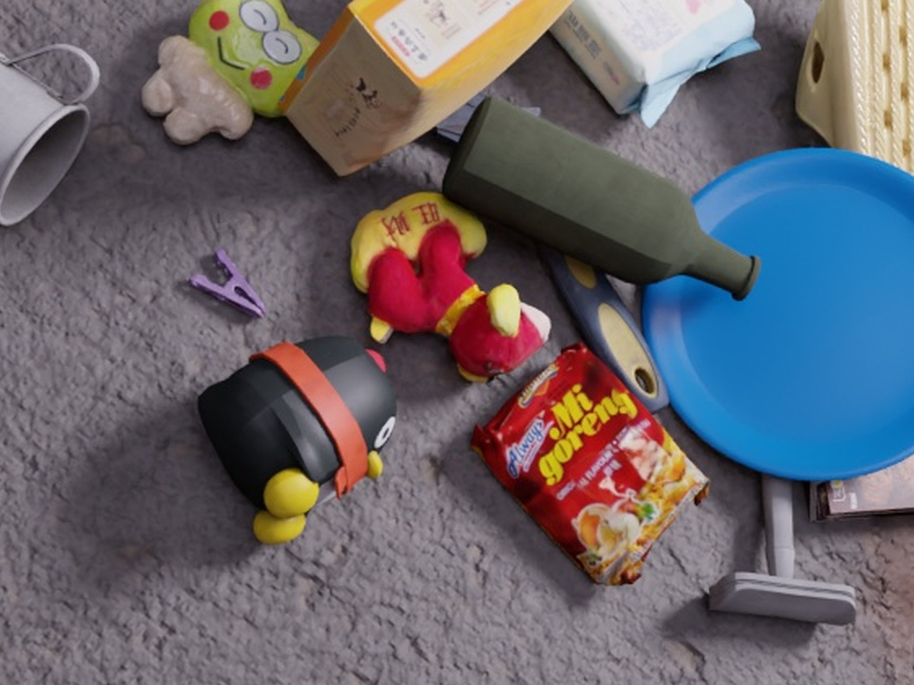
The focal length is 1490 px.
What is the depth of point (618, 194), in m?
0.912
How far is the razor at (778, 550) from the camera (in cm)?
94.5
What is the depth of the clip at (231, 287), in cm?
91.7
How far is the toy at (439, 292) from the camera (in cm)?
92.8
